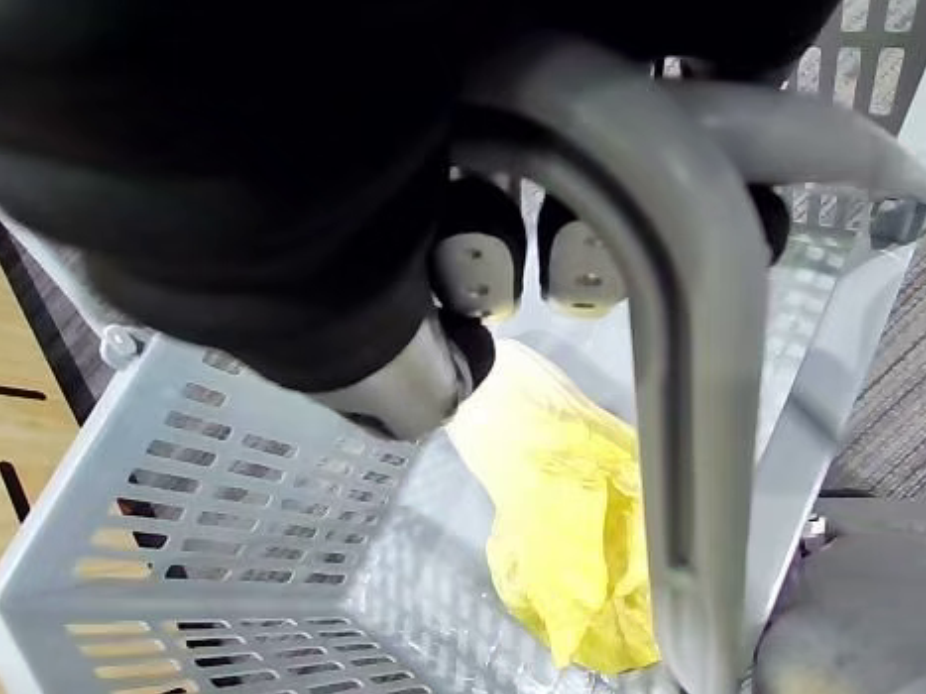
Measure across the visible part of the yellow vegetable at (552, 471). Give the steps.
Real span ≈ 17.6 cm
Edge pixels: (514, 342), (613, 672)
Span in the image = √((613 - 514)² + (672 - 342)²) = 345 px
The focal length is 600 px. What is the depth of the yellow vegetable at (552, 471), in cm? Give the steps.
Distance = focal length × real span / span in the image = 600 × 17.6 / 345 = 30.6 cm
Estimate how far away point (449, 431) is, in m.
0.353
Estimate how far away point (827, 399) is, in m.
0.156
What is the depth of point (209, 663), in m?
0.285
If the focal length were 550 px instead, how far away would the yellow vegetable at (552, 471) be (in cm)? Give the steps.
Distance = focal length × real span / span in the image = 550 × 17.6 / 345 = 28.1 cm
